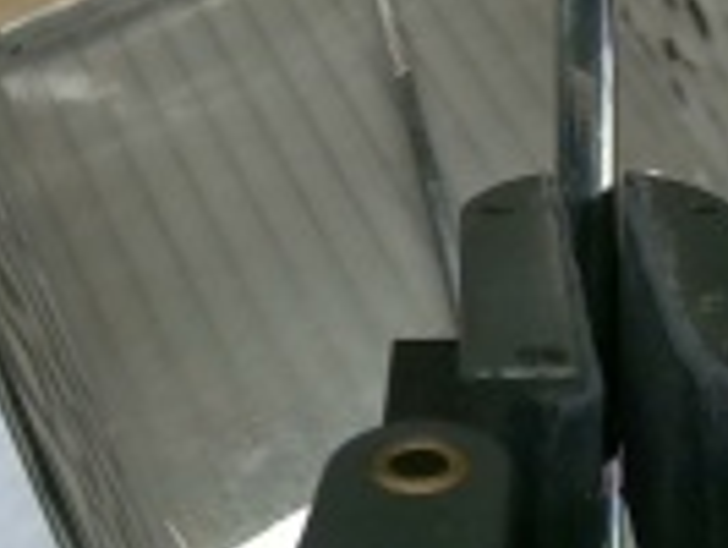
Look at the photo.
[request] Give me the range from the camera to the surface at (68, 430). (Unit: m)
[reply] Maybe 0.210 m.
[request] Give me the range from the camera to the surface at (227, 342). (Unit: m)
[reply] Maybe 0.264 m.
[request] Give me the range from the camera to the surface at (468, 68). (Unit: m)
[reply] Maybe 0.285 m.
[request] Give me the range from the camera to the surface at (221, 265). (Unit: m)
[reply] Maybe 0.270 m.
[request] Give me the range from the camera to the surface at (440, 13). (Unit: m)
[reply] Maybe 0.291 m.
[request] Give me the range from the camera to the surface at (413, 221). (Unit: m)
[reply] Maybe 0.271 m.
